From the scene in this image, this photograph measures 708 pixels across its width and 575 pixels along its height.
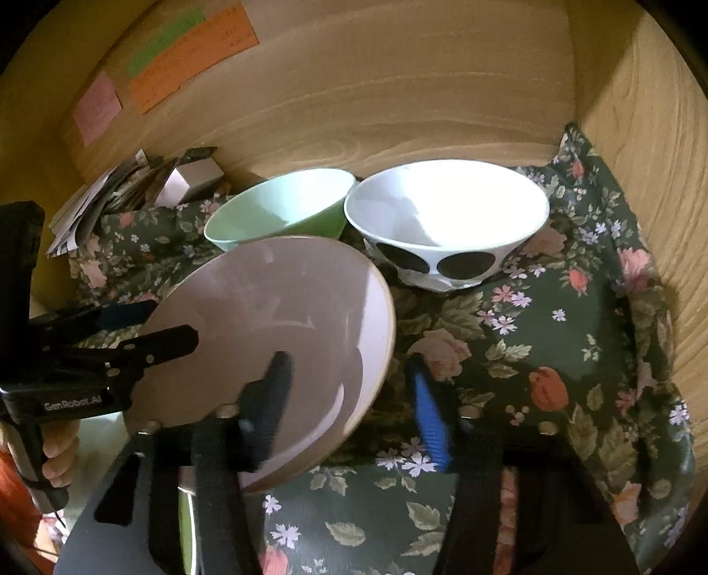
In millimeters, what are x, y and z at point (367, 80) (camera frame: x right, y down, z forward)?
(21, -208, 207)

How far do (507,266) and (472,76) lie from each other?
18.8cm

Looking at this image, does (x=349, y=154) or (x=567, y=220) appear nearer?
(x=567, y=220)

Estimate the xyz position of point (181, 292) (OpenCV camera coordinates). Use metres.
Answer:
(-0.118, -0.001, 0.170)

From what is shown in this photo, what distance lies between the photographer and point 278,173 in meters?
0.308

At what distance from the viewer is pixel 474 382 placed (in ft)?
0.434

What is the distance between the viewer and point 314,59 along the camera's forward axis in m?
0.194

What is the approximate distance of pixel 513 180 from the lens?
0.172 m

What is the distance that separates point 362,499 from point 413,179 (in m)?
0.240

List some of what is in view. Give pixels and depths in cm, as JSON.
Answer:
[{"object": "pink bowl", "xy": [275, 310], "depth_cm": 18.0}]

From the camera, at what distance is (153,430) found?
0.201 feet

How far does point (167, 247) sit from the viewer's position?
0.277 meters

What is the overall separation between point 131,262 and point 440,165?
1.233ft

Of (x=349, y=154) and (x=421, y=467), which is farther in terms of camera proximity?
(x=349, y=154)

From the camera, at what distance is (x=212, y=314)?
17.7 centimetres

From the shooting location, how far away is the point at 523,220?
0.154 m

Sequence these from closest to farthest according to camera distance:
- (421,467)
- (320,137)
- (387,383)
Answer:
(421,467) → (387,383) → (320,137)

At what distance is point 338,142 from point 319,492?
1.009 ft
